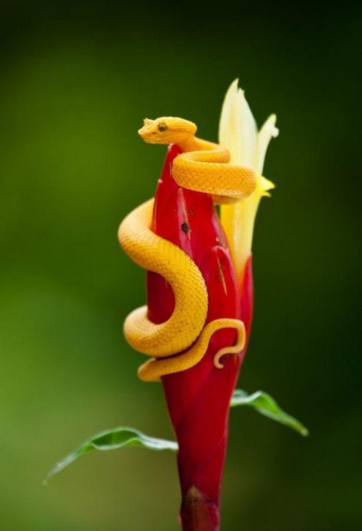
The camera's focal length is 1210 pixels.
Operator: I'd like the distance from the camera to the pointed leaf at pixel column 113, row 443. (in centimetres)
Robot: ~44.6 cm
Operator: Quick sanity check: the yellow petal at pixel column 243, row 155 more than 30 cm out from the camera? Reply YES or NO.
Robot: YES
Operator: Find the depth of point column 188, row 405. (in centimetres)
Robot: ~42.7 cm
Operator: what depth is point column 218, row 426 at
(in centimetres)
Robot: ~43.2 cm
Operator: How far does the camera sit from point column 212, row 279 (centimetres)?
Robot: ~41.9 cm
